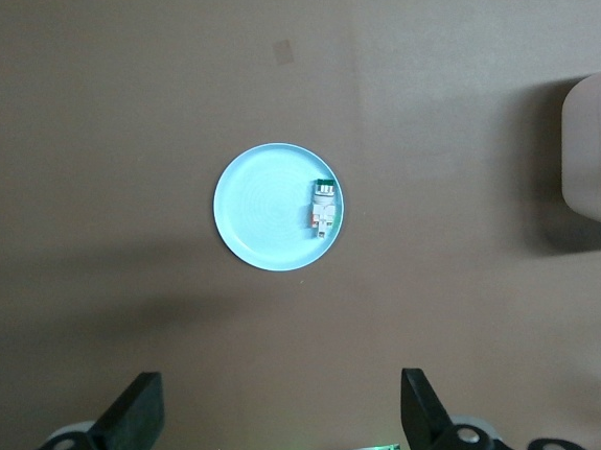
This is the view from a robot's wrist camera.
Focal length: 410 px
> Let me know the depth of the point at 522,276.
About 24.2 inches.
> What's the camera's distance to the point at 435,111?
About 22.3 inches from the camera.
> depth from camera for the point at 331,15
Maybe 21.3 inches.
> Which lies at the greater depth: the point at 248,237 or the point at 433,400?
The point at 248,237.
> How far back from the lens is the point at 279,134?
The point at 279,134 sits about 22.5 inches away.
